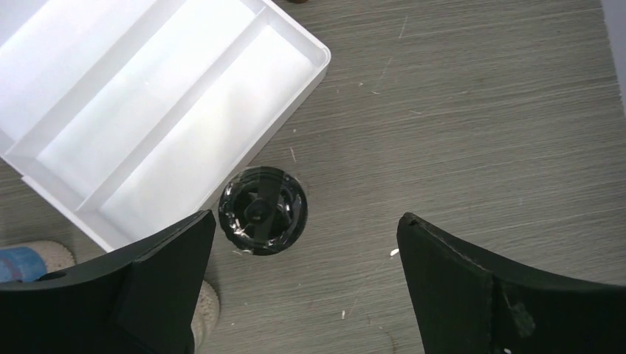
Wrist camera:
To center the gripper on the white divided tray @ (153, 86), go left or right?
Left.
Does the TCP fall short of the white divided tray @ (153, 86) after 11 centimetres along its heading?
Yes.
